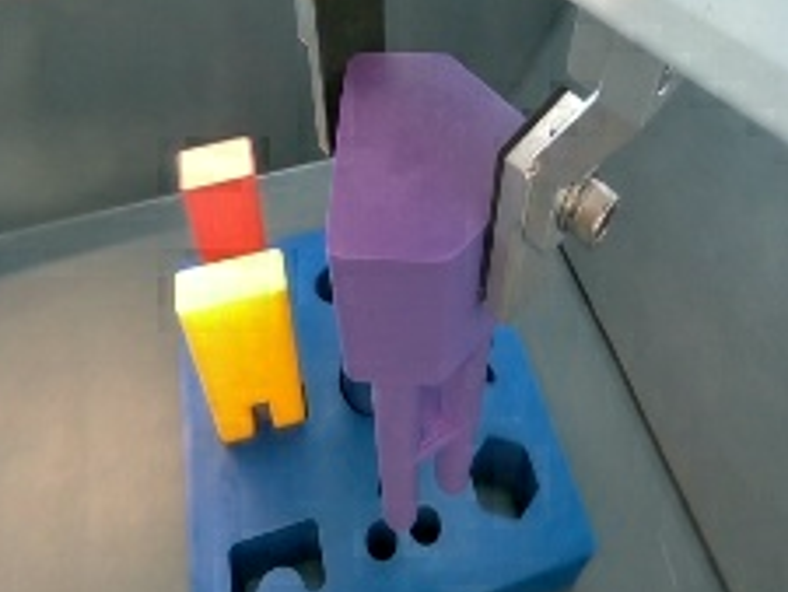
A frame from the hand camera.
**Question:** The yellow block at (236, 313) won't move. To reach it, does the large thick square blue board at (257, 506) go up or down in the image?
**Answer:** up

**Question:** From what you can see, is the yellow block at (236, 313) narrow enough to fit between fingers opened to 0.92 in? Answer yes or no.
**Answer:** no

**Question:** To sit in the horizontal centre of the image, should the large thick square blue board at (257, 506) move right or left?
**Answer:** right

